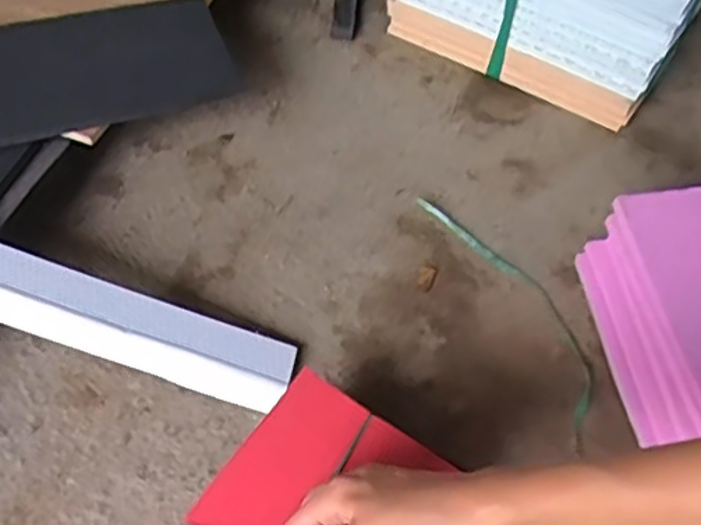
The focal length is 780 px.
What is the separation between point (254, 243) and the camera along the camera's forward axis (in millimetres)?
699

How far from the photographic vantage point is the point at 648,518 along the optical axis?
35.1cm

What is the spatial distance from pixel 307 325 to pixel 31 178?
0.270 meters

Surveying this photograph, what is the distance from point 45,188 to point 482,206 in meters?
0.406

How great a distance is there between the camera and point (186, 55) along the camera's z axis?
0.699 meters

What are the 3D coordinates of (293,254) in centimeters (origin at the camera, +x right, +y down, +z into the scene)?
(-5.1, -0.8, 69.9)

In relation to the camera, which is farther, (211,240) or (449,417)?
(211,240)

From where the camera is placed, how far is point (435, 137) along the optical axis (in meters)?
0.787

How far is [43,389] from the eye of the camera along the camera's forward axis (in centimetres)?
59.3

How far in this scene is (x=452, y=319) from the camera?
2.190 feet

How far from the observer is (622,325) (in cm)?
64.0

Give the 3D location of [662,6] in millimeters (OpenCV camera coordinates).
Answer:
(285, -234, 711)

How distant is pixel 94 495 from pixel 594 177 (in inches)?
20.73

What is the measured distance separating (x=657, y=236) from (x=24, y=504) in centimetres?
52.1

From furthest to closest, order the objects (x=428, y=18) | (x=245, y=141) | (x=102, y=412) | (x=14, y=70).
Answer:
(x=428, y=18) → (x=245, y=141) → (x=14, y=70) → (x=102, y=412)

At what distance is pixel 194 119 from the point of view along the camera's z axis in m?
0.788

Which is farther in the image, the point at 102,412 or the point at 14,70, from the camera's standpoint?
the point at 14,70

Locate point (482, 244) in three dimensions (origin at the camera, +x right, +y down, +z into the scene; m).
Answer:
(0.121, -0.017, 0.715)

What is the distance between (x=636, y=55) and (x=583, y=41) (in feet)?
0.173

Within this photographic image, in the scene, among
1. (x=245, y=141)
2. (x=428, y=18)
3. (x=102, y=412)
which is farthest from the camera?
(x=428, y=18)

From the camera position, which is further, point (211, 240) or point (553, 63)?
point (553, 63)

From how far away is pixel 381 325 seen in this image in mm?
656

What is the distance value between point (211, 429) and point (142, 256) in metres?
0.175
